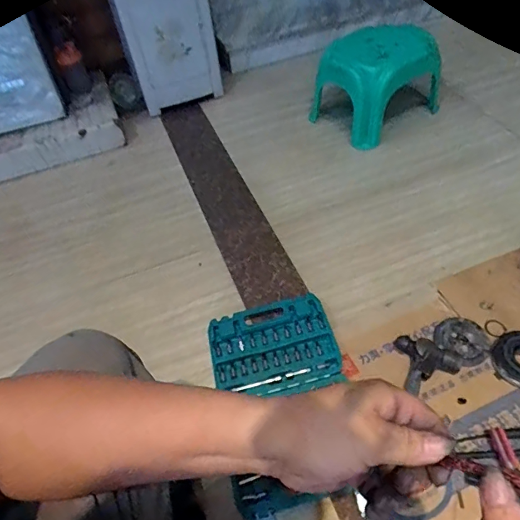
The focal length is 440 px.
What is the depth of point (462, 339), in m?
0.852
